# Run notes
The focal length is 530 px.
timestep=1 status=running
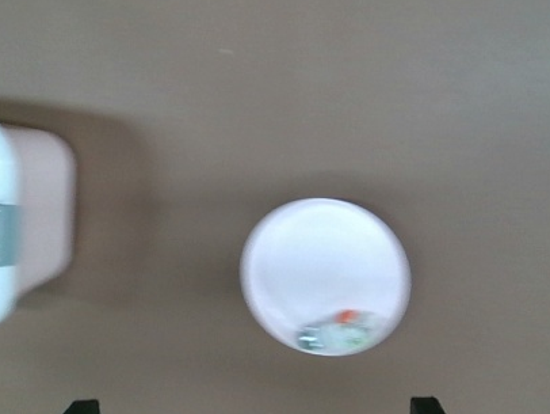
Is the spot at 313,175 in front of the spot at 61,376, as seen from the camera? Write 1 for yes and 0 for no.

1

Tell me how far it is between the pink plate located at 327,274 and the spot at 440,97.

about 23.1 centimetres

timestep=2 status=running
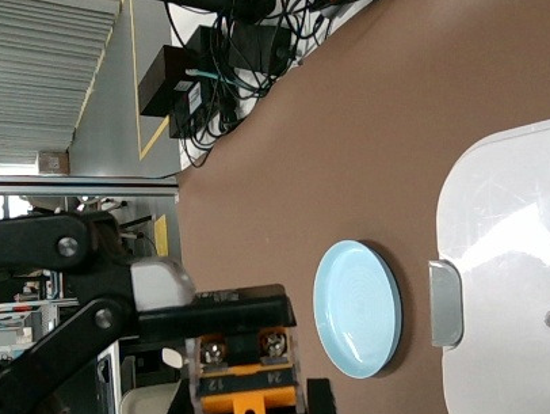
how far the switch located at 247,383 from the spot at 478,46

about 51.4 centimetres

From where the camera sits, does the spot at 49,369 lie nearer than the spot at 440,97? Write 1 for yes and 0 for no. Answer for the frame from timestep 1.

0

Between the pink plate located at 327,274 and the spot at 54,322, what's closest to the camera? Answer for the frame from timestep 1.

the pink plate located at 327,274

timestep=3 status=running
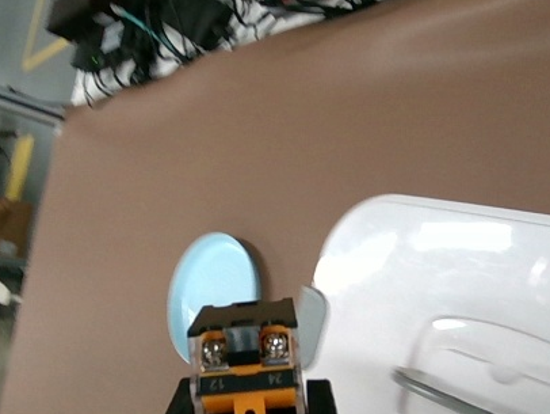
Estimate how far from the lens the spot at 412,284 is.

about 35.8 centimetres

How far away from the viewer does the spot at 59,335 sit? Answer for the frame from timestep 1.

about 73.3 centimetres

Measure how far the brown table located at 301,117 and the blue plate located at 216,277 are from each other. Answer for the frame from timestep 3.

about 24.8 centimetres

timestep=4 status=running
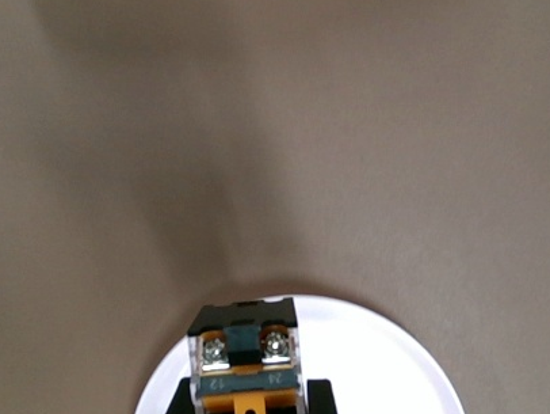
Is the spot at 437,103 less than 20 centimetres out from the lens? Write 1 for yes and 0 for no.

0

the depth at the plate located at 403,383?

about 28.2 centimetres

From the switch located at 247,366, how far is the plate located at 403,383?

about 18.3 centimetres

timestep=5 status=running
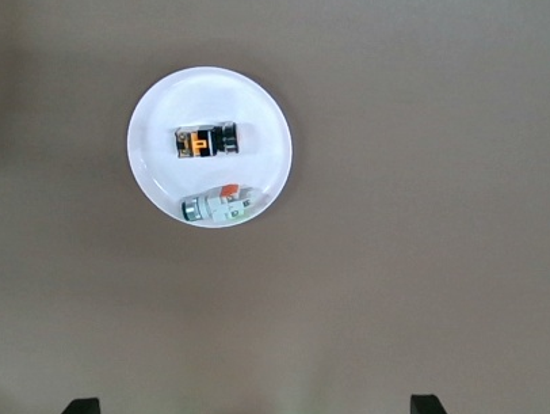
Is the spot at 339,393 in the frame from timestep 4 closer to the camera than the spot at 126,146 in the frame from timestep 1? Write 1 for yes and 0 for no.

1

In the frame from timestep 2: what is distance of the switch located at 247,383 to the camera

about 12.7 centimetres

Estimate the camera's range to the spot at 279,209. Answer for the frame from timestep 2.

about 90.7 centimetres

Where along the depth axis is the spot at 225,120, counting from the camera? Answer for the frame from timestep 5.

about 58.6 centimetres

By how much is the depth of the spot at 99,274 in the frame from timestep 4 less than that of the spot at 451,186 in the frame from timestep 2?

7.8 centimetres

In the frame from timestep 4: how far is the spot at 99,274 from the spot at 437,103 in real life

about 21.5 centimetres

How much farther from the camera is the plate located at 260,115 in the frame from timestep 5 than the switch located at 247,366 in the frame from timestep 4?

45.6 centimetres

